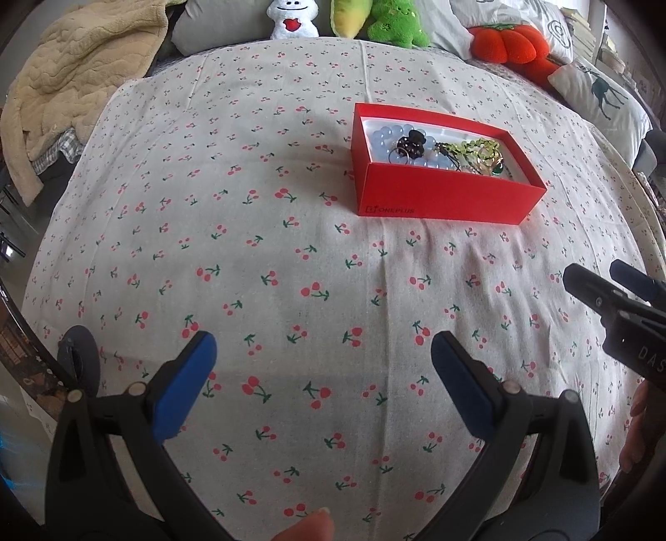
### From where this photo was taken, how far away is the spot at <468, 394>? Round it. Answer in a sentence.
That's 7cm.

### Can you tell how far the red open box near <441, 195> is from the camera? Round it. Answer in a sentence.
I'd estimate 18cm.

### Identify whichever of the spot at <190, 363> and the spot at <247, 461> lies farther from the camera. Answer in a sentence.
The spot at <247, 461> is further.

